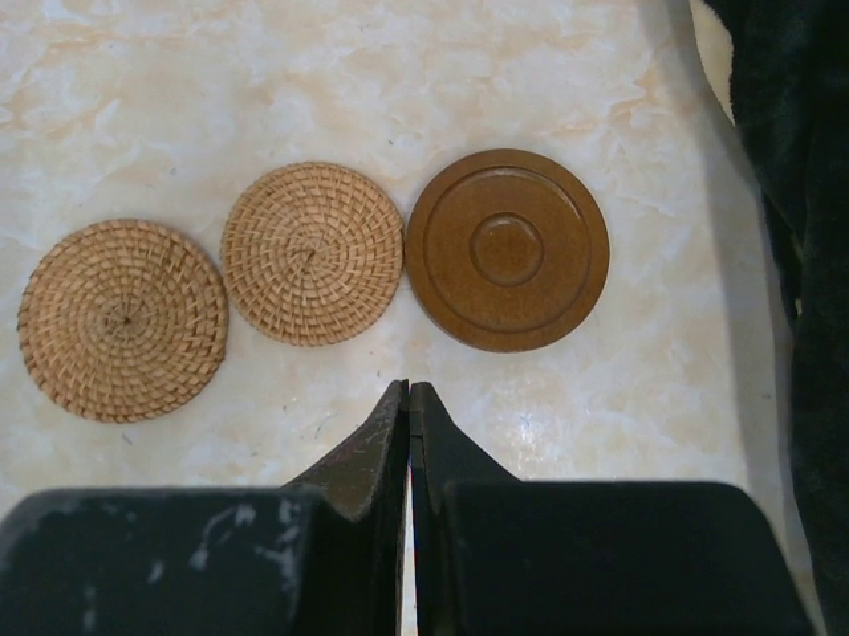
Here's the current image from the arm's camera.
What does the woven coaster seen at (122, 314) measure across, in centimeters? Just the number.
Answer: 10.8
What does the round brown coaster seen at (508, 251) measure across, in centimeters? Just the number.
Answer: 10.8
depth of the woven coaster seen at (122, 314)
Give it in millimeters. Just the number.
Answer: 270
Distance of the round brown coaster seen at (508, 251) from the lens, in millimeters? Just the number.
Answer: 280
